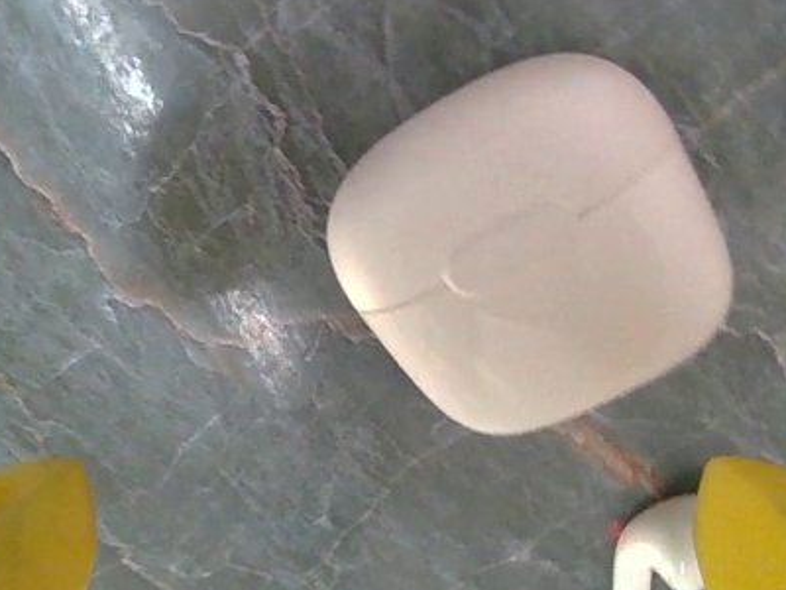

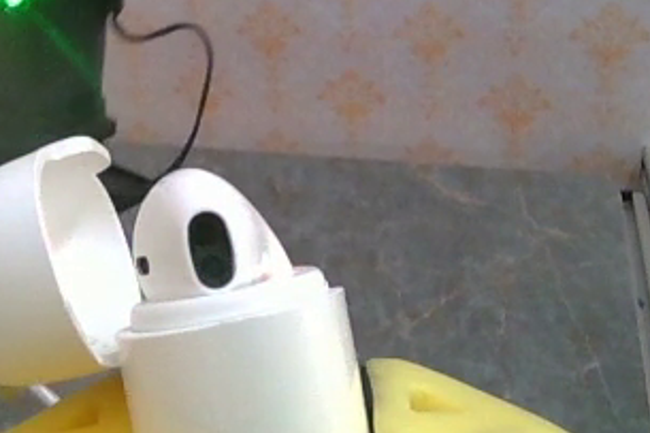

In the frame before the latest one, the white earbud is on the right.
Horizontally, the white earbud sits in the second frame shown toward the left.
